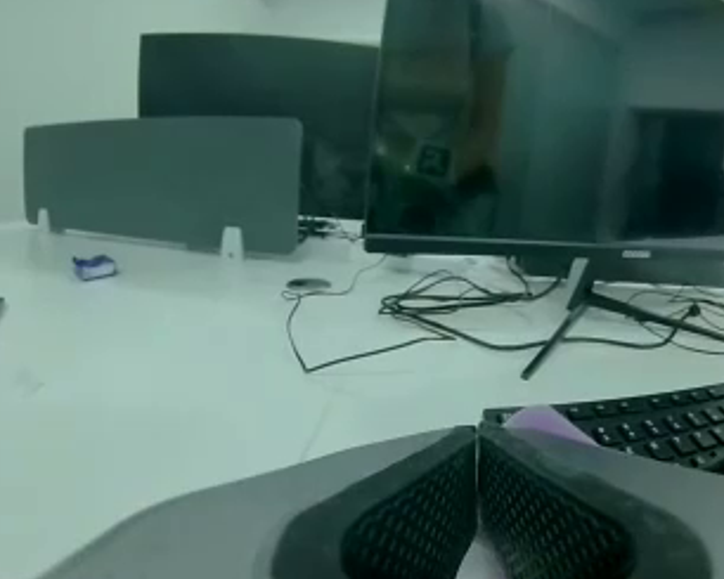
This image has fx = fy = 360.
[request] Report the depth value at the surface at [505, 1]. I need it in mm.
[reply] about 230 millimeters
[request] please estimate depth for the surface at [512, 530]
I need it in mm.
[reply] about 83 millimeters
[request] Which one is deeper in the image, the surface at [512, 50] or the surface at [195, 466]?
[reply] the surface at [512, 50]
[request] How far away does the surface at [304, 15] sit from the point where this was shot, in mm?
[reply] about 3058 millimeters
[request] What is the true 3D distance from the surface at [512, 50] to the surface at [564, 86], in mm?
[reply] about 62 millimeters
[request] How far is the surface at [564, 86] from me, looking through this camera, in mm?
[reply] about 258 millimeters
